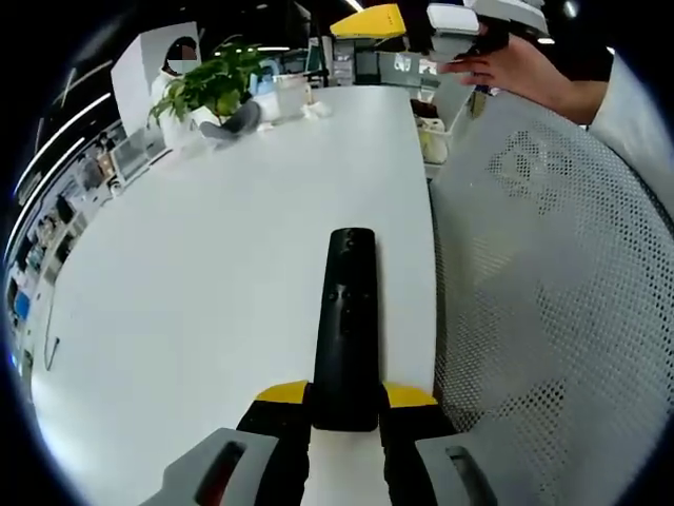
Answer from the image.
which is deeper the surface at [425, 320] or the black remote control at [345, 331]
The surface at [425, 320]
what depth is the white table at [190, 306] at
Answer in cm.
16 cm
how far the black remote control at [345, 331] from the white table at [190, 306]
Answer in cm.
15 cm
